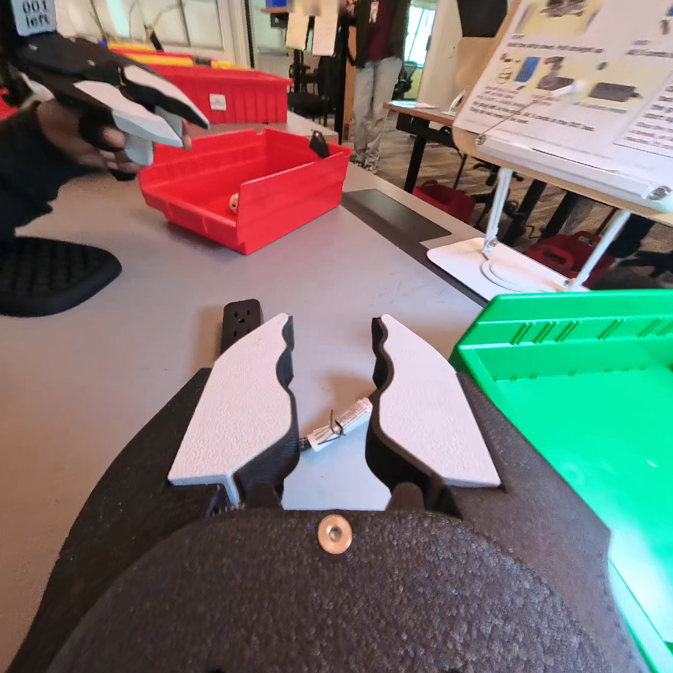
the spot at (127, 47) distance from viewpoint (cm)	123.4
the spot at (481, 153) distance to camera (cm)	36.7
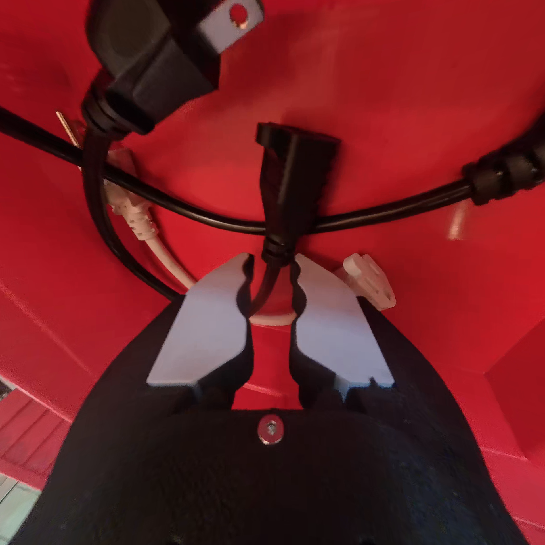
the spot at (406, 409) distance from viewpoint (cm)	5.7
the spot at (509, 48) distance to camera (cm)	7.2
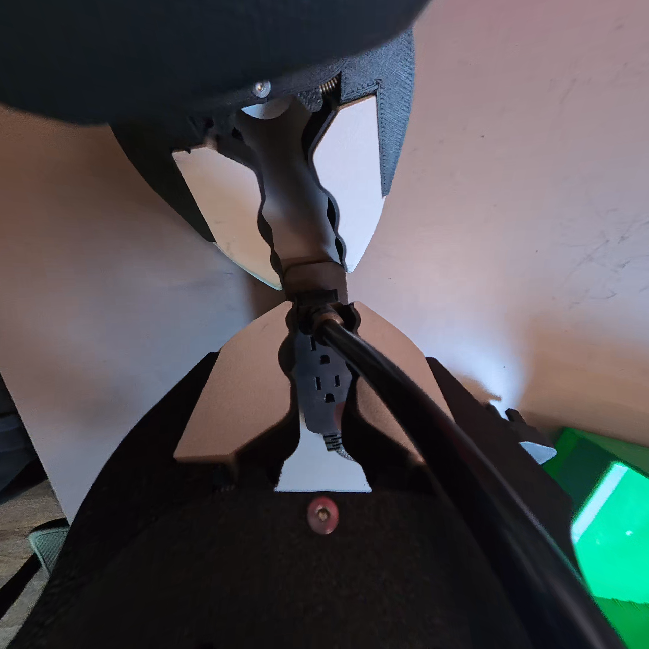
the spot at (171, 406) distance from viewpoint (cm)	7.5
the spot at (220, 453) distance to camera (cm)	6.4
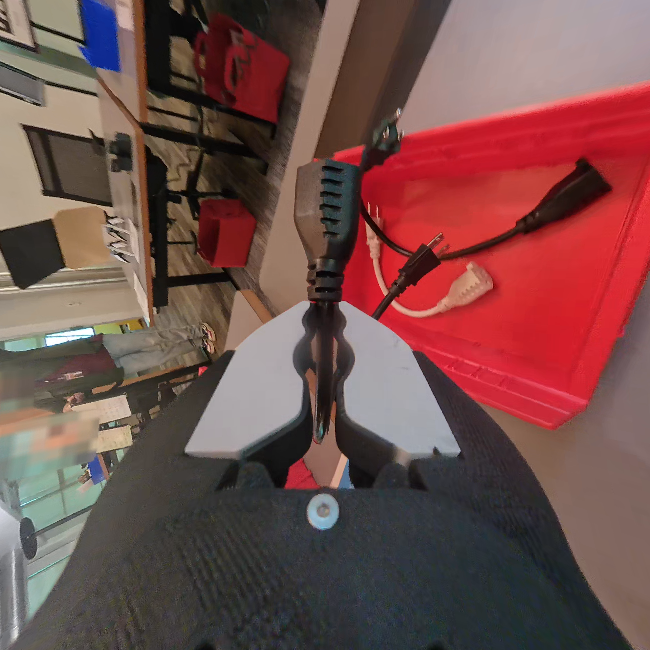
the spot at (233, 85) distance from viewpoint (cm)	130.0
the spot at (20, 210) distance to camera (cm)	334.3
